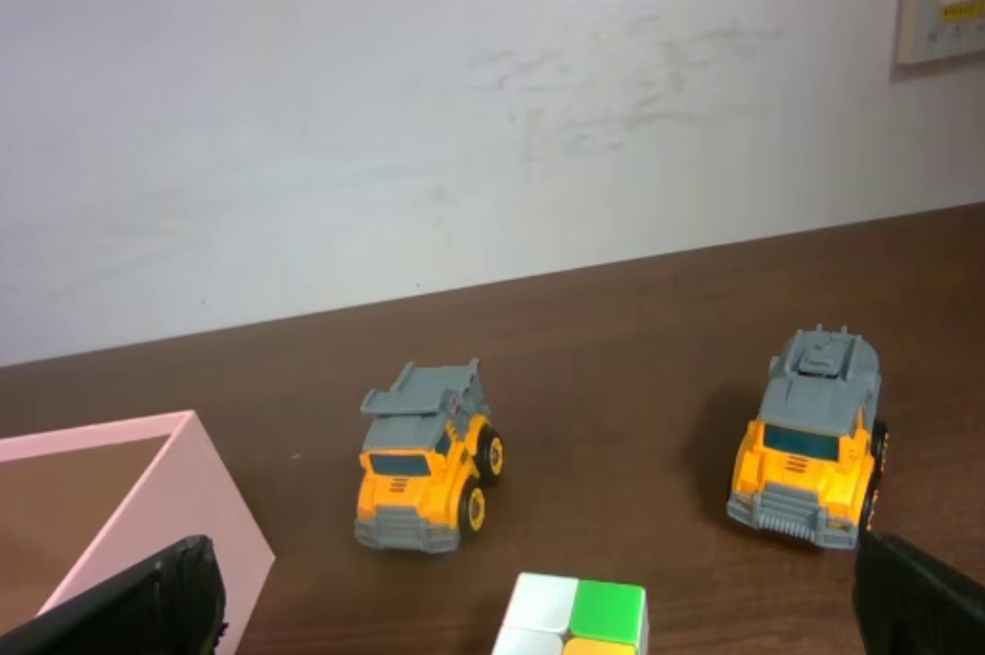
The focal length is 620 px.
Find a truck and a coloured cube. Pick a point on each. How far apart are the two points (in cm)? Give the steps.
Truck: pixel (432, 449), depth ≈ 30.7 cm
Coloured cube: pixel (575, 629), depth ≈ 22.0 cm
Offset in the image plane ≈ 8.0 cm
Depth offset = 30.7 - 22.0 = 8.7 cm
Total distance = √(offset in the image plane² + depth offset²) = √(8.0² + 8.7²) = 11.8 cm
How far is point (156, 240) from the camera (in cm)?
60.2
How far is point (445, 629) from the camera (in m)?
0.288
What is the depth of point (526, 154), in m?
0.574
